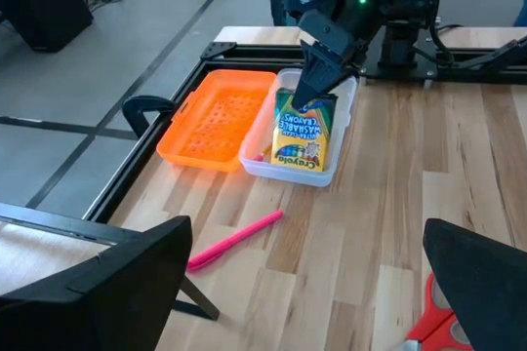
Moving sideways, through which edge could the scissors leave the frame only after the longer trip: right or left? left
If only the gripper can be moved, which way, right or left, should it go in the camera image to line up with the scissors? right
